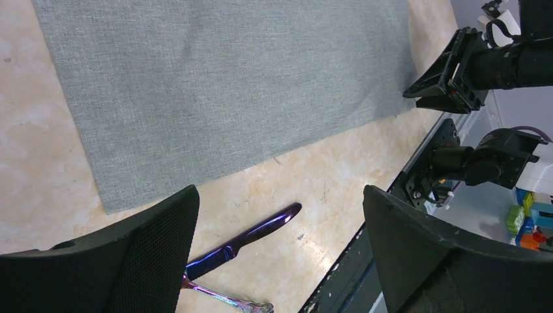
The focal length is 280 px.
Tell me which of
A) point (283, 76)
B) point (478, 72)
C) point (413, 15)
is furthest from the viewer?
point (413, 15)

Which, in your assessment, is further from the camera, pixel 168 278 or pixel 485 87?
pixel 485 87

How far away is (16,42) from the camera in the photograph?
0.210 meters

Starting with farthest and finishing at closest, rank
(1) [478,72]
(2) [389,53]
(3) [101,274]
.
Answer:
(2) [389,53]
(1) [478,72]
(3) [101,274]

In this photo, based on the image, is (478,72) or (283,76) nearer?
(283,76)

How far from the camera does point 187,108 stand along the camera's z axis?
0.283m

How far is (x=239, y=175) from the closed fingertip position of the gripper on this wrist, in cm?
17.6

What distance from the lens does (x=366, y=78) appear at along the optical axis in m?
0.430

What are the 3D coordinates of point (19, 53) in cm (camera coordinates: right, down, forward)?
(-19.9, -7.8, 21.1)

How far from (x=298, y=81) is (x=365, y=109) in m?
0.133

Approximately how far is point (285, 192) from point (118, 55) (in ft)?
0.748

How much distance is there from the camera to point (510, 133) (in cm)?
43.2

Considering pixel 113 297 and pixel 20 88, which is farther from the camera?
pixel 20 88

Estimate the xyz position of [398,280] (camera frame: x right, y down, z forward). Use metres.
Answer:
(0.044, 0.046, 0.104)

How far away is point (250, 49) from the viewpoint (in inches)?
12.56

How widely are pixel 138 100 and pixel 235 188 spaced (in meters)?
0.132

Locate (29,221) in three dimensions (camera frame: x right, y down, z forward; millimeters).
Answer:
(-198, 51, 219)

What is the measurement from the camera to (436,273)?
0.079 meters

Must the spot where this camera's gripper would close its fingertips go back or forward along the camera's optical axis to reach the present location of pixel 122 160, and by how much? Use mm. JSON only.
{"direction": "forward", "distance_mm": 104}

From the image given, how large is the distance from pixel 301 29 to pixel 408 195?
0.335m

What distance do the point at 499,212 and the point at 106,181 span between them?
2.966 ft

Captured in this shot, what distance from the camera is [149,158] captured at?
0.871 ft

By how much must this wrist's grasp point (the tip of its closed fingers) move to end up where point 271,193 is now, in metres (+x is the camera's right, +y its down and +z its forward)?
(-0.012, 0.026, 0.195)

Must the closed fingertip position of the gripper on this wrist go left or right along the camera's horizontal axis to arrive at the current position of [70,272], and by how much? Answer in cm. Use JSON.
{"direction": "left", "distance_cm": 4.4}

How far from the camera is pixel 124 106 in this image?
0.252 metres

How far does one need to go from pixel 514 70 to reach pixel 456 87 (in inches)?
2.55

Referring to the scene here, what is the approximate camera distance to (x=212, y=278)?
0.306 metres
